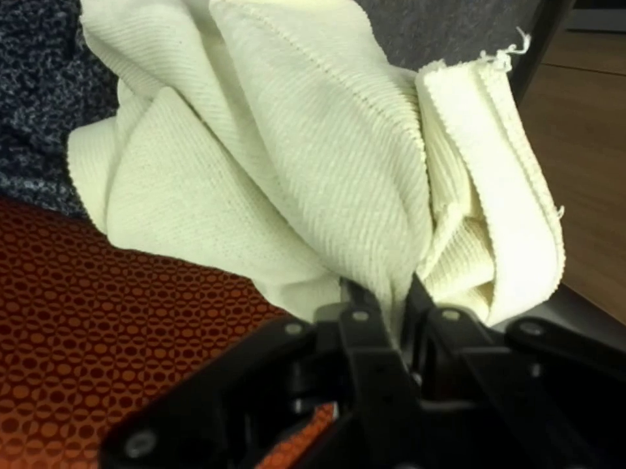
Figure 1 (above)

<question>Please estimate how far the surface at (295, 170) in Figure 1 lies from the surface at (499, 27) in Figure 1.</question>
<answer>57 inches</answer>
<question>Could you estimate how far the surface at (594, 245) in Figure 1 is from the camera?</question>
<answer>43 inches</answer>
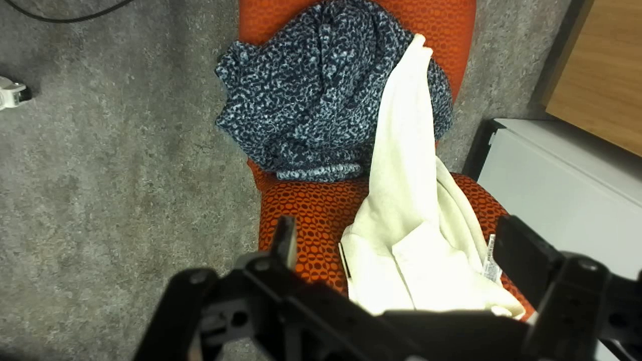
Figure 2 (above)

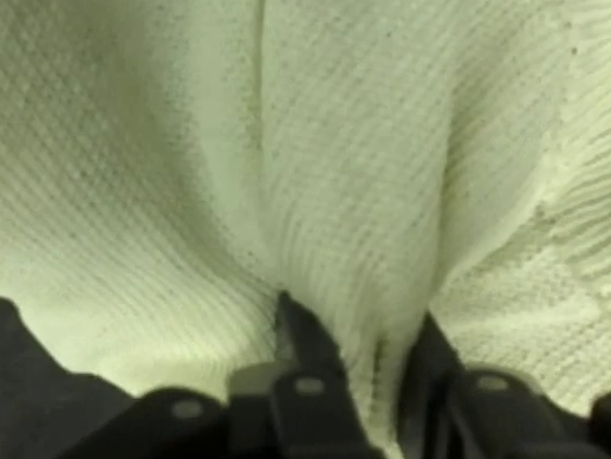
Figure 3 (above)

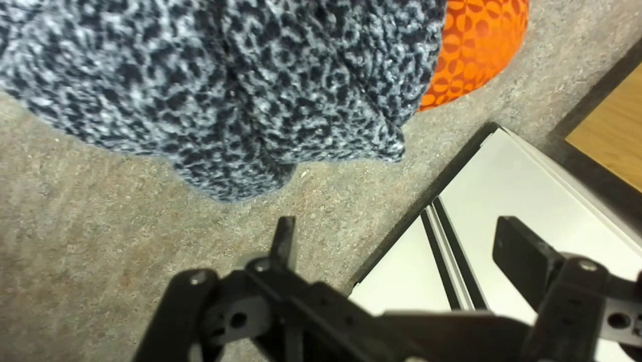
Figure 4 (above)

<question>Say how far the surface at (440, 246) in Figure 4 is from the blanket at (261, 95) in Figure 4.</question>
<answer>40 inches</answer>
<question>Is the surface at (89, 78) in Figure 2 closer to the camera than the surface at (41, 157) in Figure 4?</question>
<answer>yes</answer>
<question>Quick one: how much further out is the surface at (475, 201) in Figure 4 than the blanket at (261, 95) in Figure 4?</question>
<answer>34 inches</answer>
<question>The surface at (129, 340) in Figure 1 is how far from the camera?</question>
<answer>19 inches</answer>
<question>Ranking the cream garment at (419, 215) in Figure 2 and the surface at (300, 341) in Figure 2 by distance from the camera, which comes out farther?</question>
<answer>the cream garment at (419, 215) in Figure 2</answer>
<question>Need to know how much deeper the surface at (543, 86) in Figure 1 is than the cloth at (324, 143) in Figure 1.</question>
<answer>45 inches</answer>
